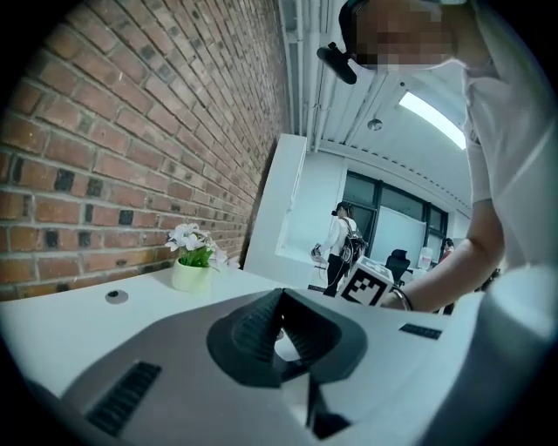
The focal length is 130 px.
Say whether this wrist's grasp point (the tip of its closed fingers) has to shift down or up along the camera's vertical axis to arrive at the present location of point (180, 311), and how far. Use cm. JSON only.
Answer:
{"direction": "down", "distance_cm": 15.0}

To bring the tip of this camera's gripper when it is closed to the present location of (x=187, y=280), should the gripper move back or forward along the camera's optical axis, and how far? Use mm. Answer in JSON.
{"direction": "forward", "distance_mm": 200}

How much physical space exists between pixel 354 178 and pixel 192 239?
10.459ft

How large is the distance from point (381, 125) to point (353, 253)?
1635mm

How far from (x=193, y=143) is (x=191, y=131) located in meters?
0.046

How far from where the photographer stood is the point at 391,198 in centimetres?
252.1

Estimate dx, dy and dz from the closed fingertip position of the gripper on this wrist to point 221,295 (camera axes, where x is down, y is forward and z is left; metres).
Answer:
(0.167, 0.249, 0.183)

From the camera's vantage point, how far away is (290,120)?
163.0 cm

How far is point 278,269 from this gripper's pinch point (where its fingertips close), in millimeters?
1065

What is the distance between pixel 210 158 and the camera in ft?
1.649

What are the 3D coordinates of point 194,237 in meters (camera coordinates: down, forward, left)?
(0.040, 0.364, 0.257)

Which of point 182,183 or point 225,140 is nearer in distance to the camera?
point 182,183

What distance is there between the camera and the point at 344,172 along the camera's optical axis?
2341 mm

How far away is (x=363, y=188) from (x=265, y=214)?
2.588 m

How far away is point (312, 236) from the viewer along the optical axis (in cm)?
228.2

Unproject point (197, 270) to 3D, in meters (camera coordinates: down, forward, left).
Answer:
(0.131, 0.329, 0.230)

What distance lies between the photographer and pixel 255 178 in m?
1.063

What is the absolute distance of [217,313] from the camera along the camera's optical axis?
0.068 meters

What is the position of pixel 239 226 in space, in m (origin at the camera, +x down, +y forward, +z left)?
(0.013, 1.006, 0.308)

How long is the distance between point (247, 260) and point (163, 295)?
897 millimetres

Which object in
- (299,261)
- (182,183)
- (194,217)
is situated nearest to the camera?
(182,183)

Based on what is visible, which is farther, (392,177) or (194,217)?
(392,177)

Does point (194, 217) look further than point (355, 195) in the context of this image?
No

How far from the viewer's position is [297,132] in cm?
203.0

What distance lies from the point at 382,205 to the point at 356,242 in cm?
191.1

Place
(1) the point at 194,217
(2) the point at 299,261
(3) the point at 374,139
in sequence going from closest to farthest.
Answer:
(1) the point at 194,217 → (2) the point at 299,261 → (3) the point at 374,139

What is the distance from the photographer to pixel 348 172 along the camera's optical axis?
103.93 inches
